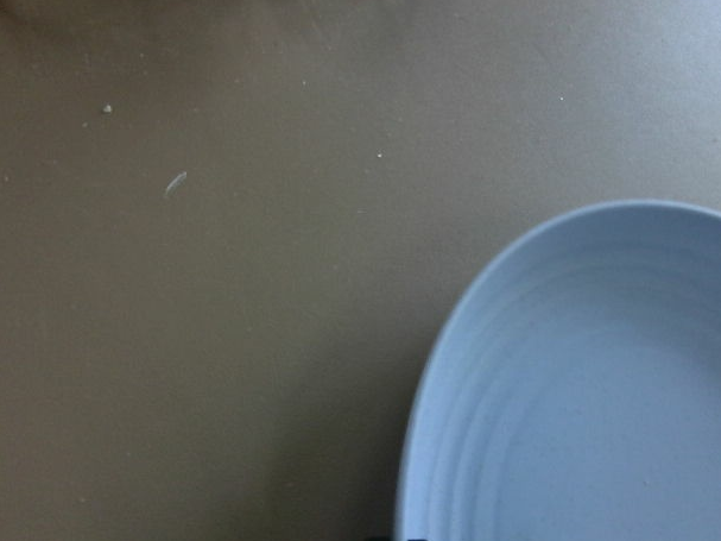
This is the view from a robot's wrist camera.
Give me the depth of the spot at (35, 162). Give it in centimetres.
17.8
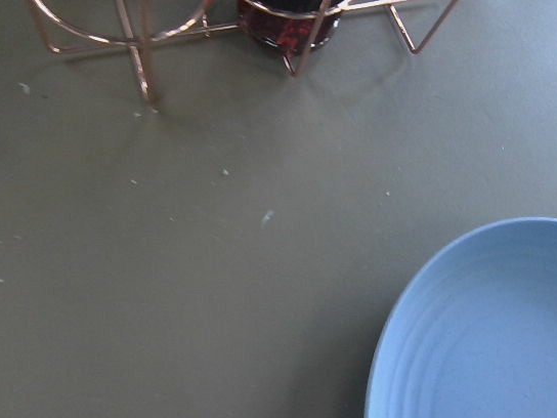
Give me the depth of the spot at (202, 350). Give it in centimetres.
19.5
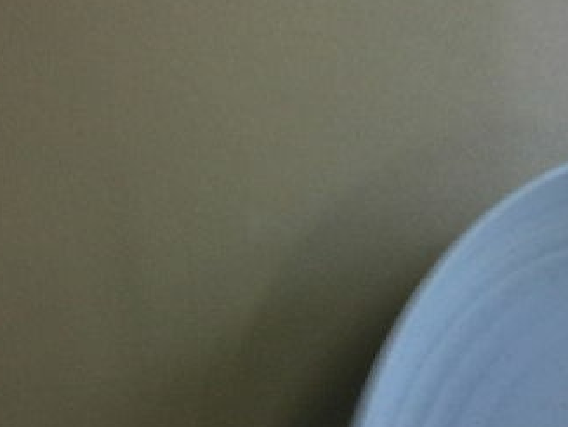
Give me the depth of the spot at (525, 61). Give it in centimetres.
24.3
